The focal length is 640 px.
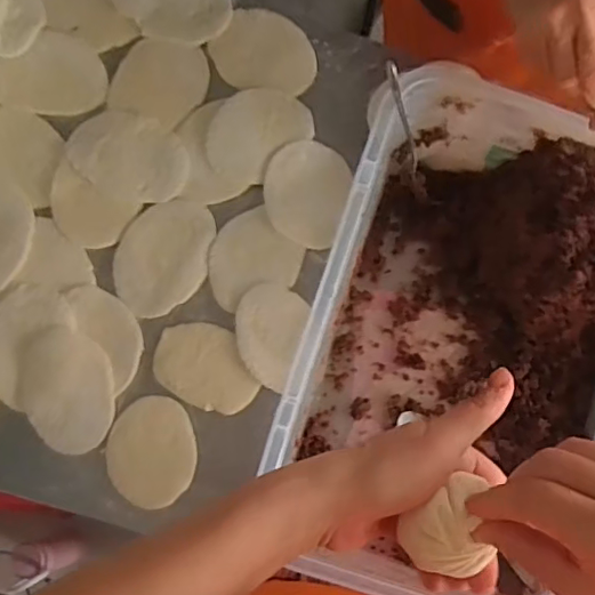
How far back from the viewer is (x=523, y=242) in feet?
1.722

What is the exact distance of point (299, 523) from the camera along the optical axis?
281 mm

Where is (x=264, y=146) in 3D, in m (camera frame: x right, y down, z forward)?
(-0.026, -0.124, 0.612)

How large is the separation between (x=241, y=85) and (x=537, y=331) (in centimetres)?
34.0

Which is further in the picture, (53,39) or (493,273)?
(53,39)

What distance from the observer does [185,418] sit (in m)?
0.559

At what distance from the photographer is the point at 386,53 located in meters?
0.637

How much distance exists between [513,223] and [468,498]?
304 millimetres

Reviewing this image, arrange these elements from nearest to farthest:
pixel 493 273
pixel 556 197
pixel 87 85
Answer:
pixel 556 197, pixel 493 273, pixel 87 85

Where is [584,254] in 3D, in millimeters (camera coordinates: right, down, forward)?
(224, -30, 499)

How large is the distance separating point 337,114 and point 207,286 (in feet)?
0.670

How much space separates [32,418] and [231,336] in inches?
7.07

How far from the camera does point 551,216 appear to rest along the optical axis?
1.665 feet

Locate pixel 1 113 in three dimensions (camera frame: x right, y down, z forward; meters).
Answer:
(-0.249, -0.146, 0.623)

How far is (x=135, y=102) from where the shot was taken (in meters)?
0.619

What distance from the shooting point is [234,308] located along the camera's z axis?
1.916ft

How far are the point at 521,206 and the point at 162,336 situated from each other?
32.0cm

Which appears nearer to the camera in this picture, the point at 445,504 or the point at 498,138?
the point at 445,504

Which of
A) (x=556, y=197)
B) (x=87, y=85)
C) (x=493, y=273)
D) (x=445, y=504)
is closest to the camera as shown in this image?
(x=445, y=504)

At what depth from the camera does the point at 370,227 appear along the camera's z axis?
585mm

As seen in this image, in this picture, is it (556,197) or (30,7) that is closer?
(556,197)

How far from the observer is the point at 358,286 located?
58.5cm

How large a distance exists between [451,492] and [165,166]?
41.5 cm
